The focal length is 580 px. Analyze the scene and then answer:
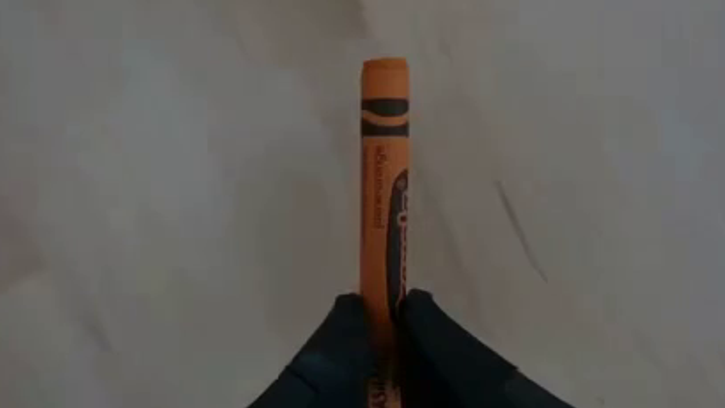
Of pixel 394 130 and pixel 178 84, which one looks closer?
pixel 394 130

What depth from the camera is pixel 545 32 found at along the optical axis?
13.0 cm

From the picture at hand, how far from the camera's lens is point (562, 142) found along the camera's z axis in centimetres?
13.2

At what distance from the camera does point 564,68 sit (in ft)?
0.429

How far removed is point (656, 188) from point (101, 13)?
13.1cm

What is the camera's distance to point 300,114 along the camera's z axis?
0.428 ft

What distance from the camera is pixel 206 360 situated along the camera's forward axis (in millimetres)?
134

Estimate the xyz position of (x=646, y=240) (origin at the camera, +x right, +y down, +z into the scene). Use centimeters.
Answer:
(6.3, 0.8, 13.4)

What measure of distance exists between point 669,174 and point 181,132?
110mm

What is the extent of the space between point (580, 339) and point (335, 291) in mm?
57

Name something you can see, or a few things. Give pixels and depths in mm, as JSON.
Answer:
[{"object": "orange crayon", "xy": [381, 188], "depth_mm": 99}]

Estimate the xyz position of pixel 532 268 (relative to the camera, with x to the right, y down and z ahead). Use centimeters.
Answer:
(3.8, 1.5, 13.4)

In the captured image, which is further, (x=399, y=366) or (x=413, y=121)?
(x=413, y=121)

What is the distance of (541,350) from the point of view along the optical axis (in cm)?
13.5

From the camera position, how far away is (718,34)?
131 millimetres

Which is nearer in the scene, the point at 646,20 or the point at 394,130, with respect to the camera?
the point at 394,130

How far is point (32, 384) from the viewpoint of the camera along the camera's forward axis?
5.28 inches

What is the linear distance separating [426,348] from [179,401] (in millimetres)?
78
